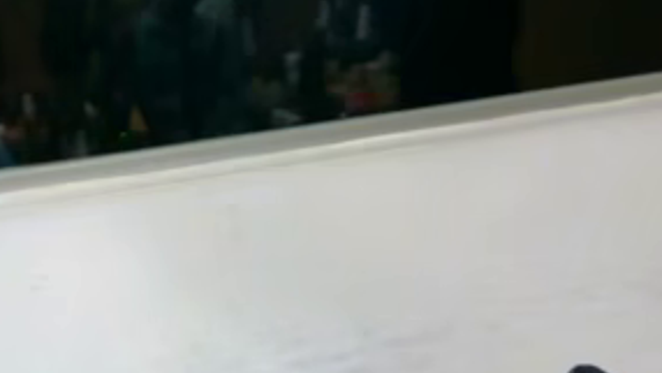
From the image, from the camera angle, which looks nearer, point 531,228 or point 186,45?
point 186,45

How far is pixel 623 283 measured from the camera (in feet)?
2.886

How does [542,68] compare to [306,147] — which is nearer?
[306,147]

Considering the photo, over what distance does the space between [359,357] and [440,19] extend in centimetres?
36.0

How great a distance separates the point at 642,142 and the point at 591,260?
139mm

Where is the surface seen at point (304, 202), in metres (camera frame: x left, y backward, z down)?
(0.028, -0.736, 0.015)

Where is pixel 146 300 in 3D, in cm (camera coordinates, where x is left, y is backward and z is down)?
(17.6, -70.8, 10.7)

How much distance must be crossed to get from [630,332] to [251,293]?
451 millimetres

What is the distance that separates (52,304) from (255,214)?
8.15 inches

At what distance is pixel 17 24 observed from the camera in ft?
2.131

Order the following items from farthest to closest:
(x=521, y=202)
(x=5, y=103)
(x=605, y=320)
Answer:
(x=605, y=320) > (x=521, y=202) > (x=5, y=103)

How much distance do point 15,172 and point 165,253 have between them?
0.159 m

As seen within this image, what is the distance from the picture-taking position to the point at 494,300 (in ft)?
2.728

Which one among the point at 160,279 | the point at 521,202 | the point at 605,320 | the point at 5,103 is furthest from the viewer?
the point at 605,320

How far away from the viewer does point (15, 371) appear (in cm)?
68.5

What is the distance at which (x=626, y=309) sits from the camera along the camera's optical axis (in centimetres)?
88.9

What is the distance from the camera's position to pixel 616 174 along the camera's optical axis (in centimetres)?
84.4

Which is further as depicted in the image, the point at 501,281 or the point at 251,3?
the point at 501,281

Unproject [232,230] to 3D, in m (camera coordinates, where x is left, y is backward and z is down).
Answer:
(0.096, -0.719, 0.041)

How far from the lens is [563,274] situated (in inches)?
33.55

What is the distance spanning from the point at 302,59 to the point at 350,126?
0.085 metres

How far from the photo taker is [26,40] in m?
0.656

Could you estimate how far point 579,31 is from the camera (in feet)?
2.772
